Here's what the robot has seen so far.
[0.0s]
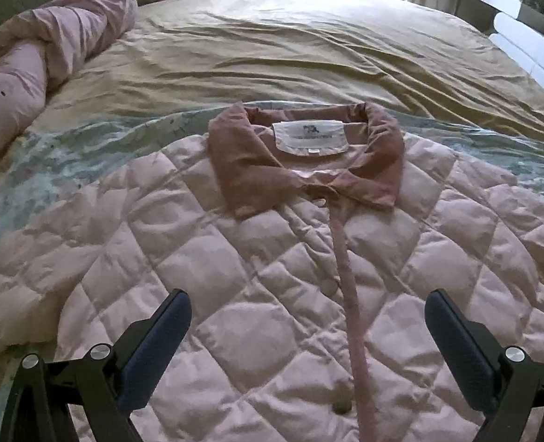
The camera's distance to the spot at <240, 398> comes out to eighteen centimetres.
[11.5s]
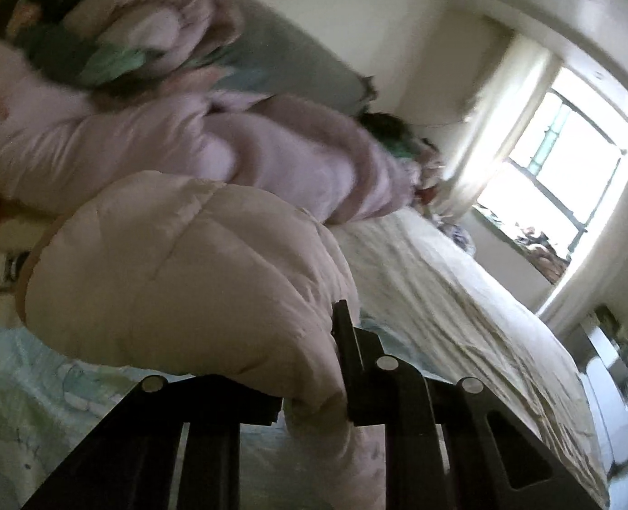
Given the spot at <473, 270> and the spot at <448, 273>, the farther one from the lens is the spot at <473, 270>.
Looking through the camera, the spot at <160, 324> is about seven centimetres away.
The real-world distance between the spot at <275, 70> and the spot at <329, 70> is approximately forty-seven centimetres.
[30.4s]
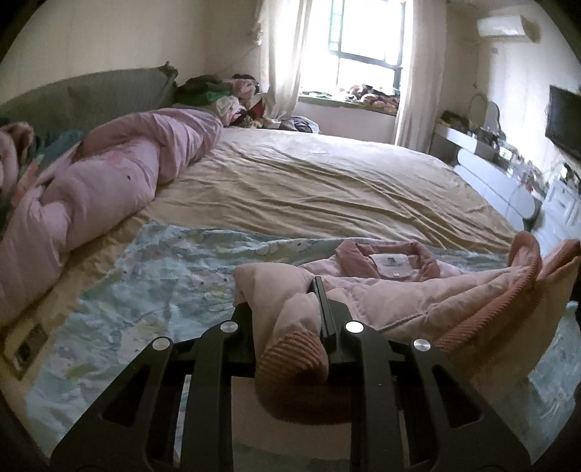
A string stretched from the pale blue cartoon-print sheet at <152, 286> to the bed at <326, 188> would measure sixty centimetres.
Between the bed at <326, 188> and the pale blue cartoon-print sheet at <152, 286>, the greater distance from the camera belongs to the bed.
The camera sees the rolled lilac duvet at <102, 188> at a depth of forty-one centimetres.
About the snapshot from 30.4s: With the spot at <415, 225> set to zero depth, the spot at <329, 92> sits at one hundred eighty centimetres.
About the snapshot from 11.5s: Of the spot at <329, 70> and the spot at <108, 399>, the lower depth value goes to the spot at <108, 399>.
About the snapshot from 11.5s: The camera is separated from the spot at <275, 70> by one hundred one centimetres.
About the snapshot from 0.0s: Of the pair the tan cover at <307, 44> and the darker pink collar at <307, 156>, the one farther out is the tan cover.
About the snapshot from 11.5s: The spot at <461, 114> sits two hundred fifteen centimetres from the camera.
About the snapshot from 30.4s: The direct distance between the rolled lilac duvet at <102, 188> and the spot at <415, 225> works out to eighty-seven centimetres.
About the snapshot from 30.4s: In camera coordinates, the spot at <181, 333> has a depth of thirty-one centimetres.
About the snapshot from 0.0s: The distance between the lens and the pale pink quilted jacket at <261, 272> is twenty-four centimetres.
